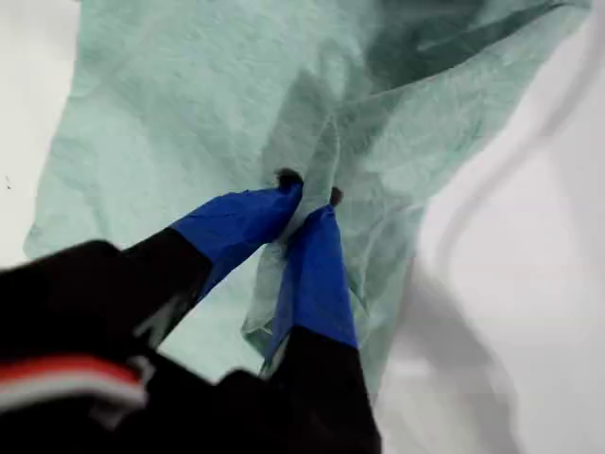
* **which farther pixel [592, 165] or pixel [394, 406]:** Pixel [394, 406]
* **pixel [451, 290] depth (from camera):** 23.8 cm
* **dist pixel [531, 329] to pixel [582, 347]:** 2.3 cm
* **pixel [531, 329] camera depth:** 23.1 cm
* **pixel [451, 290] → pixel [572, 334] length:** 5.8 cm
